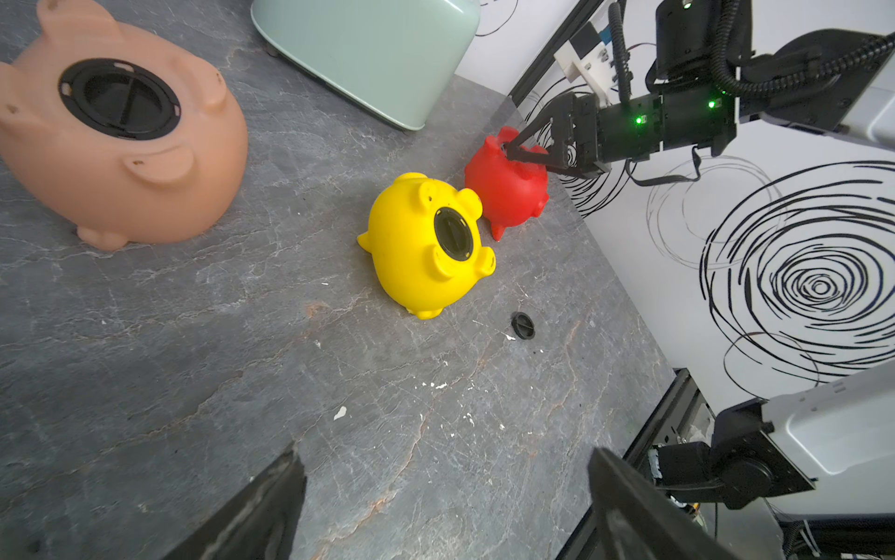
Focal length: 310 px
<question>Going to the red piggy bank located at (508,183) and then back again, does the gripper move rightward first, in the camera's view?</question>
<answer>yes</answer>
<question>Are both of these false from the camera's view: 'the red piggy bank located at (508,183) is right of the gripper' and 'the gripper is left of the red piggy bank located at (508,183)'?</question>
<answer>no</answer>
<question>In a sideways sweep starting at the far left edge of the camera view, does the gripper line up with the mint-green toaster located at (387,49) before or after its current spot?</question>
<answer>before</answer>
